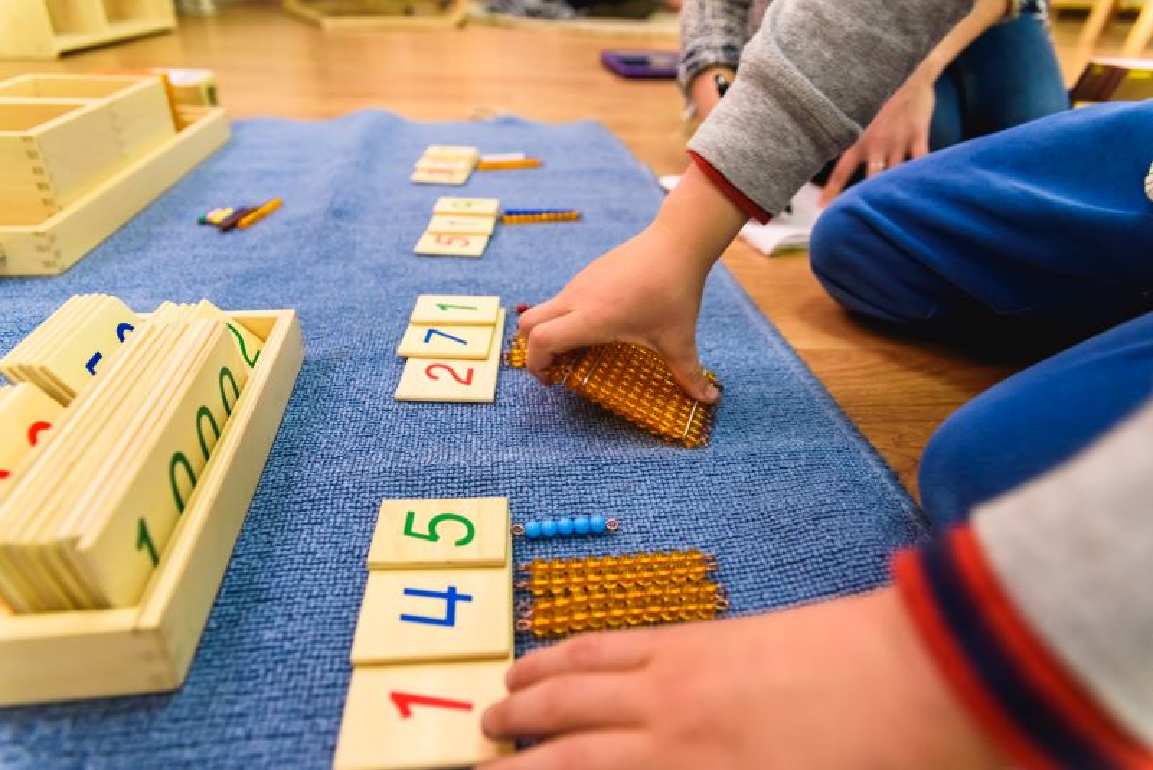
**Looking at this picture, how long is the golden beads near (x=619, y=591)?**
8.0 cm

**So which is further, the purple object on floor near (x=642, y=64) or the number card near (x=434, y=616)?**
The purple object on floor

